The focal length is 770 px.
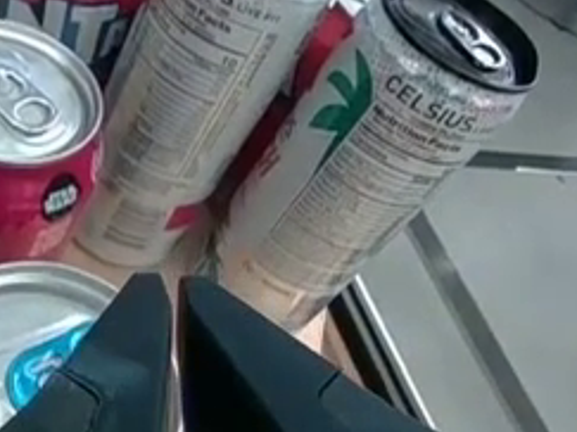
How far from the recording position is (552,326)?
6.739 feet

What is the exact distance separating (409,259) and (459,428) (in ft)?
1.377

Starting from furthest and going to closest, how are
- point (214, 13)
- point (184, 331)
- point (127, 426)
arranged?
point (214, 13)
point (184, 331)
point (127, 426)

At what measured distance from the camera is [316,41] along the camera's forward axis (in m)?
0.288

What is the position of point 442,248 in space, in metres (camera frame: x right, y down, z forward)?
(0.369, 0.077, 2.058)

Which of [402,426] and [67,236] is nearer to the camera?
[402,426]

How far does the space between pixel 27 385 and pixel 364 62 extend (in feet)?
0.485

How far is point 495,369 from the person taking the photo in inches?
73.42

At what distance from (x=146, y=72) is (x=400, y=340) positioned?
1.586m

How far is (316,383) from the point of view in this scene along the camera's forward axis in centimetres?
7.6

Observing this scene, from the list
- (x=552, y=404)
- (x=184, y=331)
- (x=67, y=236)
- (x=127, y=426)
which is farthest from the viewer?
(x=552, y=404)

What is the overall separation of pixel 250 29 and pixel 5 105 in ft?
0.270

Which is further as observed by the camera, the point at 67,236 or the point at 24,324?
the point at 67,236

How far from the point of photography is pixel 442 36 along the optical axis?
0.245 meters

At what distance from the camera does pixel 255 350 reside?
0.083 m

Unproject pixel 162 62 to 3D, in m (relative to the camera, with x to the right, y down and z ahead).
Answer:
(-0.042, -0.051, 0.252)

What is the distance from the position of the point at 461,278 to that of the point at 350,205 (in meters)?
1.791

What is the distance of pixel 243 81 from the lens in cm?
25.4

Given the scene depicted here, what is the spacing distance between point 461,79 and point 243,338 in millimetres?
167

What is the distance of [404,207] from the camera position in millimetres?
273

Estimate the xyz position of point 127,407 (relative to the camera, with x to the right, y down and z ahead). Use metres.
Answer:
(-0.014, 0.017, 0.067)

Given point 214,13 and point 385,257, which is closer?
point 214,13

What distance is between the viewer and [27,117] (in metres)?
0.192
